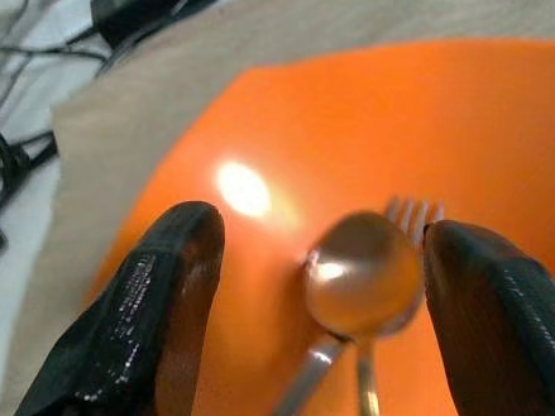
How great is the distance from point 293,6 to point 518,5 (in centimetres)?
15.1

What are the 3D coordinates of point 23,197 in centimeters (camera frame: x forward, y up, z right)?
(37.1, 0.7, -18.5)

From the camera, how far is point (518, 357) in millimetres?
65

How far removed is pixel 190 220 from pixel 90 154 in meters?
0.28

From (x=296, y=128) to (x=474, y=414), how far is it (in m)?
0.15

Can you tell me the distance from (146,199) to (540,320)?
16.6 centimetres

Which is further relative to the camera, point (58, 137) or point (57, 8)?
point (57, 8)

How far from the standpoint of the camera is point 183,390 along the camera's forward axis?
7.4 cm

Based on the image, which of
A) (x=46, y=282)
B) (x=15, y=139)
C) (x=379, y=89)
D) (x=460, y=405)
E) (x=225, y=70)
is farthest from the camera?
(x=15, y=139)

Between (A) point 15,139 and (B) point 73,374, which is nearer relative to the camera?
(B) point 73,374

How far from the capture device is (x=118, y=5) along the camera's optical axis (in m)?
0.42

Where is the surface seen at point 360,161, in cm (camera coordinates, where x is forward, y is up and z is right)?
(20.7, 1.9, 3.4)

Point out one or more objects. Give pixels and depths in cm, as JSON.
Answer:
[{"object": "metal spoon", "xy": [354, 280], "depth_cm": 18.6}, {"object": "fork", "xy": [414, 215], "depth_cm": 19.8}]

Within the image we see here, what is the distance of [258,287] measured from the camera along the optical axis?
0.21 m

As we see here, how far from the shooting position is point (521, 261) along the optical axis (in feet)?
0.25

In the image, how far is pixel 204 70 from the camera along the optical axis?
355 millimetres

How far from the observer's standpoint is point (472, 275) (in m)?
0.08

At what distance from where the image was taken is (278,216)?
0.22 meters
